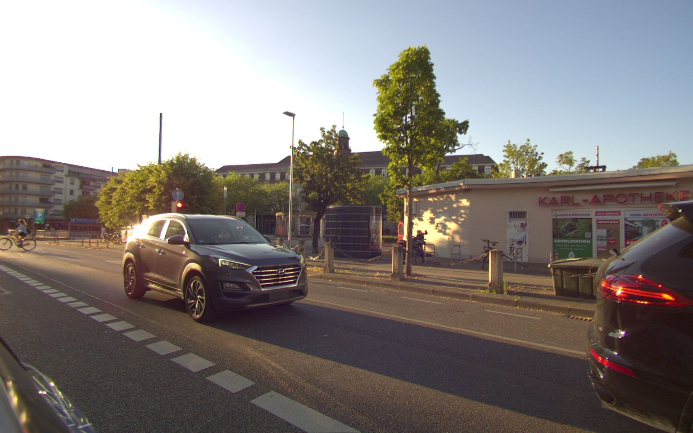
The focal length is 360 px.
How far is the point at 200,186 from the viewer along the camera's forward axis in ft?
93.5

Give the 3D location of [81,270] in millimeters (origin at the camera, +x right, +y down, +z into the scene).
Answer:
(-8517, 1756, 11813)

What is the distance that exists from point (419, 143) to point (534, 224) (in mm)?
9704

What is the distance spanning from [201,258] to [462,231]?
1580cm

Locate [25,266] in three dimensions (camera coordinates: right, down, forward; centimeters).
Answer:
(-1157, 182, 1321)

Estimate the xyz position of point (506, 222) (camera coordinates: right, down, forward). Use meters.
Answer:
(8.12, 0.32, 17.72)

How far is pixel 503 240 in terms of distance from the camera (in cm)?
1772

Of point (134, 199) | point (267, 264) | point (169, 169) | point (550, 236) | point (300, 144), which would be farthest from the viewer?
point (134, 199)

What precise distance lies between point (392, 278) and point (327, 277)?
6.81 feet

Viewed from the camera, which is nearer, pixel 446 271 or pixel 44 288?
pixel 44 288

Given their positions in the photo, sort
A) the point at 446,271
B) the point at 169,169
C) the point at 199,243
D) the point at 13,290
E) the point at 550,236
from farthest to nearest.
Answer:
the point at 169,169
the point at 550,236
the point at 446,271
the point at 13,290
the point at 199,243

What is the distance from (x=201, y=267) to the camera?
540 centimetres

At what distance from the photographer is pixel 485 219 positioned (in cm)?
1809

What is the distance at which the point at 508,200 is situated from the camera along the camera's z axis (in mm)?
17723

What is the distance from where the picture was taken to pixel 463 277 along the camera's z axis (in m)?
11.4

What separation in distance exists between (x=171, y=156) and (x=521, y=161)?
3004 cm

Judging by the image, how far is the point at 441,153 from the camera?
12.0 meters

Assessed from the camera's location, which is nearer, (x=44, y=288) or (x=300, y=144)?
(x=44, y=288)

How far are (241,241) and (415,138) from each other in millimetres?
6583

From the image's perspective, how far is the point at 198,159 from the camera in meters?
30.1

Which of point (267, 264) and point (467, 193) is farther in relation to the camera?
point (467, 193)

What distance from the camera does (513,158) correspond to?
32.4 meters

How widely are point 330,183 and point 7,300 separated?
16.3m
